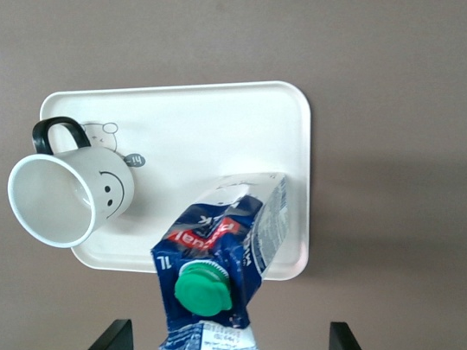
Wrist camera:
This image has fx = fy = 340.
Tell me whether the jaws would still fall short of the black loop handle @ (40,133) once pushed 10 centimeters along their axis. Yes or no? yes
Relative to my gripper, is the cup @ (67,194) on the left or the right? The cup @ (67,194) is positioned to the gripper's left.
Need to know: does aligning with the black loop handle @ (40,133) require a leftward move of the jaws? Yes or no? yes
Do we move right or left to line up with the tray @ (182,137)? The side of the gripper that the tray @ (182,137) is on is the left.
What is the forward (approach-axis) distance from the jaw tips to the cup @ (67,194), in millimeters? The cup @ (67,194) lies ahead of the gripper tips, along the gripper axis, by 227 millimeters.
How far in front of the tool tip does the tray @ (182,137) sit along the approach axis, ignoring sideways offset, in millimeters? To be level with the tray @ (182,137), the gripper must still advance 222 millimeters.
